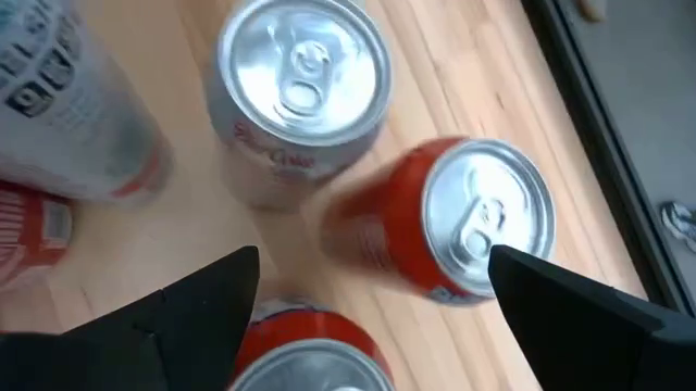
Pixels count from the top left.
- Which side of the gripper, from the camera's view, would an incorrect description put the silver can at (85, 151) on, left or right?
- right
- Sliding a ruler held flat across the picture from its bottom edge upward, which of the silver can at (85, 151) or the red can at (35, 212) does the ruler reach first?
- the red can
